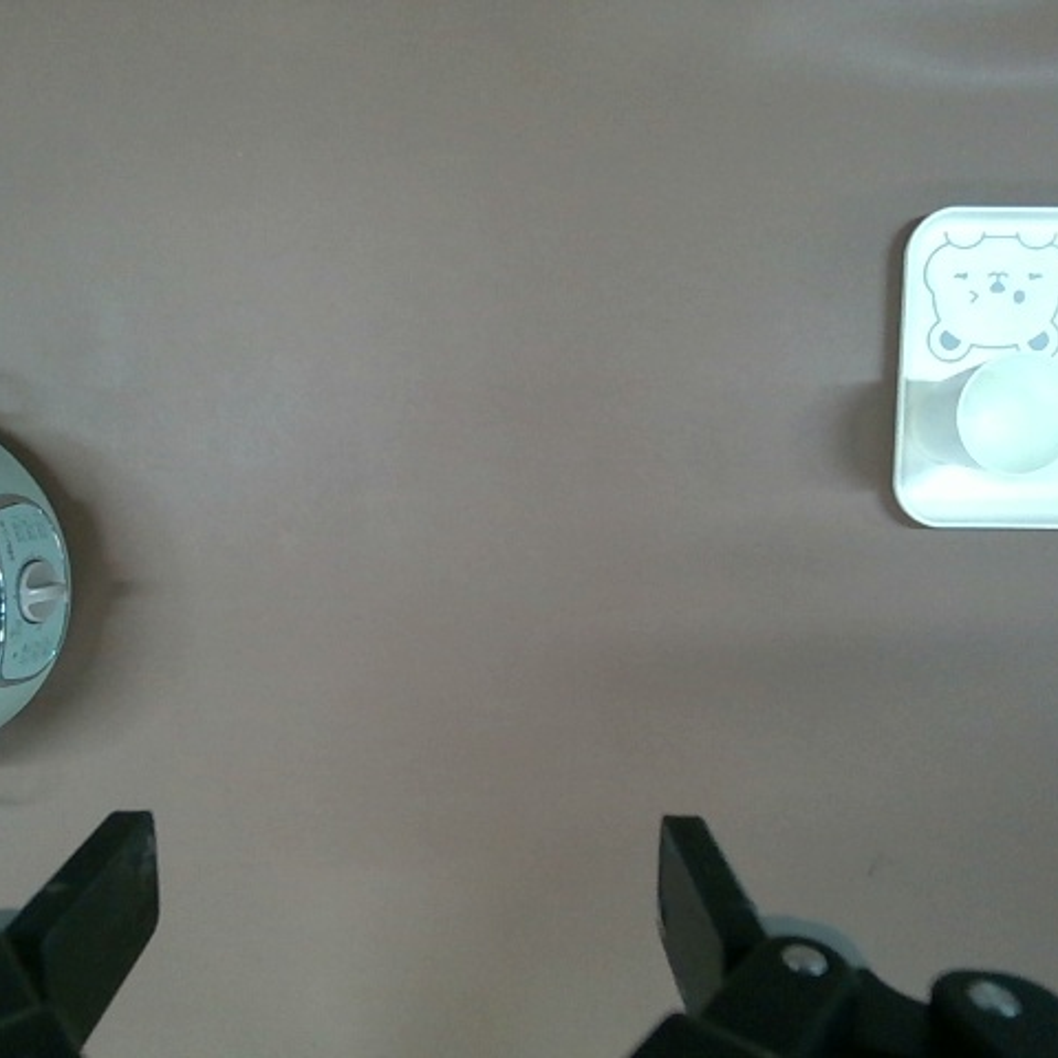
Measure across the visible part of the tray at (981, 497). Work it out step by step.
Actual size ≈ 22.2 cm
Edge pixels: (1026, 208), (1026, 527)
Size in the image = 527 − 208 = 319 px
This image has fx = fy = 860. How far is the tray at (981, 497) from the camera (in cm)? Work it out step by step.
Depth = focal length × actual size ÷ size in the image = 860 × 22.2 ÷ 319 = 59.8 cm
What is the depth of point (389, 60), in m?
0.592
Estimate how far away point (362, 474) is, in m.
0.616
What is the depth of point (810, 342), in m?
0.602
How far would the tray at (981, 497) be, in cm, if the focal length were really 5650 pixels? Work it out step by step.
Depth = focal length × actual size ÷ size in the image = 5650 × 22.2 ÷ 319 = 393.2 cm
